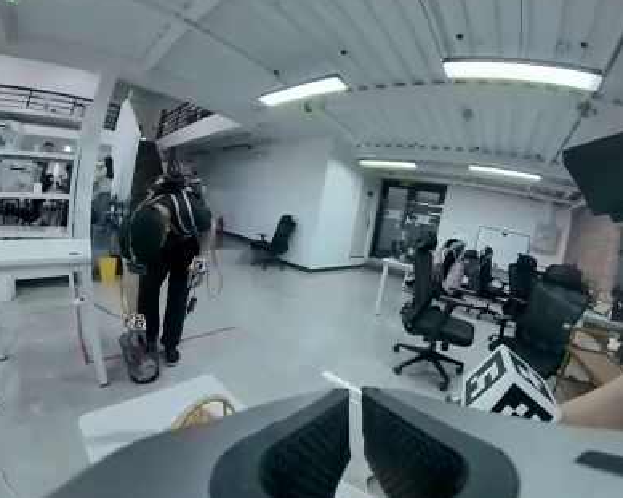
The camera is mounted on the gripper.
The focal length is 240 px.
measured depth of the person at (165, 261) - 1.52 metres.
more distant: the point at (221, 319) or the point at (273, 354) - The point at (221, 319).
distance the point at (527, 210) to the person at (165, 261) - 5.44 metres.
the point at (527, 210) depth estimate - 3.49 metres.
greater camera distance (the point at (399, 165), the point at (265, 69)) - The point at (399, 165).
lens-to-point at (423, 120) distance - 3.09 metres.
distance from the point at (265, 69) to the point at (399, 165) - 2.73 metres.
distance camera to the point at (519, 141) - 2.59 metres.
